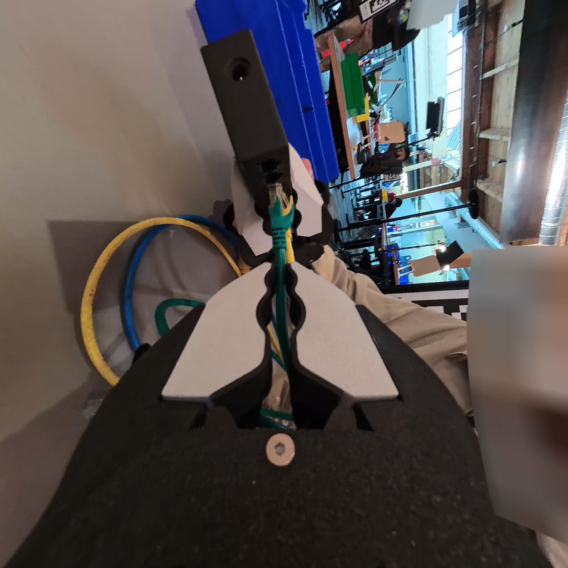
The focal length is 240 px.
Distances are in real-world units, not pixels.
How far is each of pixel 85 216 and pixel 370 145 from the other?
9.305ft

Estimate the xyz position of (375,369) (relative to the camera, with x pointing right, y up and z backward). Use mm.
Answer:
(27, -25, -70)

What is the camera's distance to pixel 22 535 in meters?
0.125

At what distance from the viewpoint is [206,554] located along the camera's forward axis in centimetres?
3.7

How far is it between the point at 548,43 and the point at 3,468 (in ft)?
15.590

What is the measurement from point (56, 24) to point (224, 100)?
0.173 metres

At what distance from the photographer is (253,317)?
3.45 inches

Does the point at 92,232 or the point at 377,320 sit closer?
the point at 377,320

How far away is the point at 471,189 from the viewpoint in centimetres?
327.6

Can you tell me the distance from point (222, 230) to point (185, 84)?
0.539 feet

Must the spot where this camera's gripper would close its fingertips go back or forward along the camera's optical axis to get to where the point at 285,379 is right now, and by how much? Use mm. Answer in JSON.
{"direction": "forward", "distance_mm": 297}

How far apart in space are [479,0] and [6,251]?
7611 millimetres

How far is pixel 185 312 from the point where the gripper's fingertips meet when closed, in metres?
0.139

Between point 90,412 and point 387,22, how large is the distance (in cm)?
318.8

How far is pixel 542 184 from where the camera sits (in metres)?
3.307

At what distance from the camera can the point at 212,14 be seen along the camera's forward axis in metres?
0.292

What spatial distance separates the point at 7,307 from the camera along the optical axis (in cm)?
12.9

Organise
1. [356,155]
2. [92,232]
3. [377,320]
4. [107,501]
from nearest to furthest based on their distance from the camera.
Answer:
[107,501]
[377,320]
[92,232]
[356,155]

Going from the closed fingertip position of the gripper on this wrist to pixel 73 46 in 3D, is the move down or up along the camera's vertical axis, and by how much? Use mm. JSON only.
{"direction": "up", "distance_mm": 160}

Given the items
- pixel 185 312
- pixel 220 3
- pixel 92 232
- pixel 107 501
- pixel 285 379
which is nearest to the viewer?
pixel 107 501

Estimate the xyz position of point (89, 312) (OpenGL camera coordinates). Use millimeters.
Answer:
(-125, -18, -153)

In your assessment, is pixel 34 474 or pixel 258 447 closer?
pixel 258 447

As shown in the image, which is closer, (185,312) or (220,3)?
(185,312)

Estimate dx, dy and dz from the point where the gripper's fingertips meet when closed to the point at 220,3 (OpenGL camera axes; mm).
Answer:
(-74, 324, -140)

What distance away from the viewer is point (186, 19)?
11.07 inches

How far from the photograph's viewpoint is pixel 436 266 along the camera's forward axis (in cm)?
252.6

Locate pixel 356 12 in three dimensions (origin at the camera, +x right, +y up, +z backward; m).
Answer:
(0.625, 2.336, -2.051)
